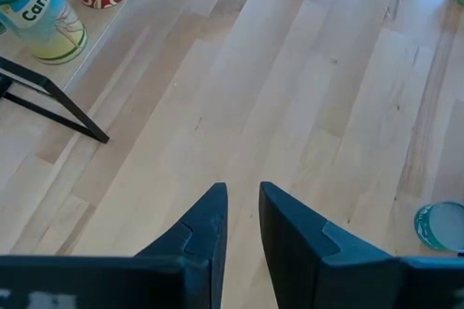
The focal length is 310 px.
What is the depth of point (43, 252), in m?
0.413
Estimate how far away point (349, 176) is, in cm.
43.9
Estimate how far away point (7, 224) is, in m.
0.426
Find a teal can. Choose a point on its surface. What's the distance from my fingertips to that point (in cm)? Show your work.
Where the fingertips would meet: at (240, 196), depth ≈ 11.0 cm
Teal can: at (448, 225), depth ≈ 38.6 cm
Ahead = object depth - fingertip depth = 38.6 - 11.0 = 27.6 cm
Right of the fingertips ≈ 29.4 cm
Down from the fingertips ≈ 8.7 cm
Straight-line distance = √(ahead² + right² + down²) = √(27.6² + 29.4² + 8.7²) = 41.3 cm
